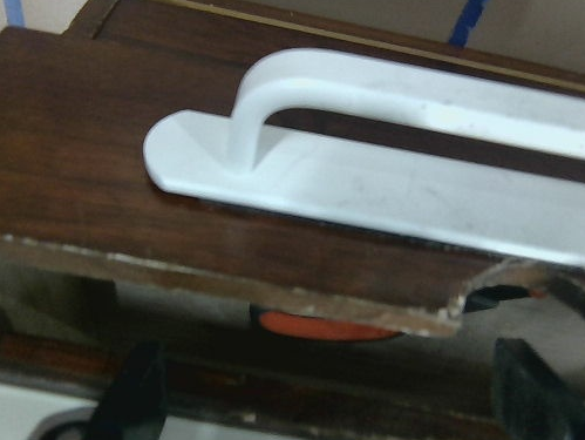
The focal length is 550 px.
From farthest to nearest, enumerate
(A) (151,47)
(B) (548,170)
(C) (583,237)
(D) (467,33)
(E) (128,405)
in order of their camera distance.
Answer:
1. (D) (467,33)
2. (A) (151,47)
3. (B) (548,170)
4. (C) (583,237)
5. (E) (128,405)

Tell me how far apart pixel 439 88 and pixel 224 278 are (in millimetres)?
62

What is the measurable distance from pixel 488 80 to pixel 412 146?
12.3cm

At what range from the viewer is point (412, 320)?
4.83 inches

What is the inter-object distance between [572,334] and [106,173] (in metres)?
0.157

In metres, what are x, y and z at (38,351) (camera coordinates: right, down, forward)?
(-0.071, 0.037, 0.153)

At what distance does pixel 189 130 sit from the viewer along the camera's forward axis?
138 mm

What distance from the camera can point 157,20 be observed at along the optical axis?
255mm

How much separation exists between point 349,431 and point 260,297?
0.053 meters

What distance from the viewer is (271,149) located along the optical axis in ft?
0.450

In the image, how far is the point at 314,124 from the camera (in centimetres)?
17.4

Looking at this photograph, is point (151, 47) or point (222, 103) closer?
point (222, 103)

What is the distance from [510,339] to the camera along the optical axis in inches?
5.47

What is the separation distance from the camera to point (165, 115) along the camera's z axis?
0.150m

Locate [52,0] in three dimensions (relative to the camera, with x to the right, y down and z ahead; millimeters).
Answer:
(-131, -119, 294)

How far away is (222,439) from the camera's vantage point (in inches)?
5.87

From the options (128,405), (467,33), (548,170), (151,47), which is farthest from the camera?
(467,33)

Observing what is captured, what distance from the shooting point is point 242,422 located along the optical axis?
150mm

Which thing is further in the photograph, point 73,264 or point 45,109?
point 45,109

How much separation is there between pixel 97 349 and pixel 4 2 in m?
0.235

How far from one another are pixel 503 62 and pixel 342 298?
21.5cm

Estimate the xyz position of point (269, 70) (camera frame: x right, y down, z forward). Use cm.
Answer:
(-0.5, -3.3, 11.9)
